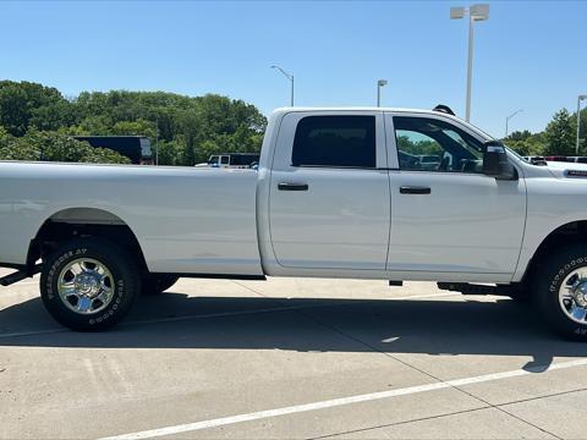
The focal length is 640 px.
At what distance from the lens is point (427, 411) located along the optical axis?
4.26 meters

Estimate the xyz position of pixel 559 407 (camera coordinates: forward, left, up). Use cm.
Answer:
(434, -182, -128)

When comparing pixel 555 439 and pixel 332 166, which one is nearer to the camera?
pixel 555 439

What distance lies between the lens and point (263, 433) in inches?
154

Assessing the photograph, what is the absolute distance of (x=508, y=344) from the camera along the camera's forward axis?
19.3ft

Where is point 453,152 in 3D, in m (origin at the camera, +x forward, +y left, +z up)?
(5.95, -1.49, 0.63)

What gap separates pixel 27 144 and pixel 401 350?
572 inches

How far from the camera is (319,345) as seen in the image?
5.78 m

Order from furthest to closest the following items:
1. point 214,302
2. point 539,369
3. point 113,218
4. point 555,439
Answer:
point 214,302
point 113,218
point 539,369
point 555,439

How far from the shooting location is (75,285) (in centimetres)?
607

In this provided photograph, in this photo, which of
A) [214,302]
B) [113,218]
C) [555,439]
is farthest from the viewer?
[214,302]

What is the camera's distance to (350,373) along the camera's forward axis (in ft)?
16.4

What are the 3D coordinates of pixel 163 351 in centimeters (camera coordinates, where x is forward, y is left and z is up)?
(558, 112, -113)

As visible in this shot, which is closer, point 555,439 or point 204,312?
point 555,439

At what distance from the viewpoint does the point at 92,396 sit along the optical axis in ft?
14.8

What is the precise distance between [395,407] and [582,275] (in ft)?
8.44

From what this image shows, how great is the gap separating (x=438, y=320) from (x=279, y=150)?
8.19 feet

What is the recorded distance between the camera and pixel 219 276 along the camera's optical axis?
618cm

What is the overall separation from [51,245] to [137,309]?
1263 mm

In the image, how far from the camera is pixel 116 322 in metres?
6.10

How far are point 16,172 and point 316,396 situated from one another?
351 centimetres

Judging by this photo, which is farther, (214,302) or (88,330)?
(214,302)

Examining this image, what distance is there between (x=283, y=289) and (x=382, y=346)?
2.70m
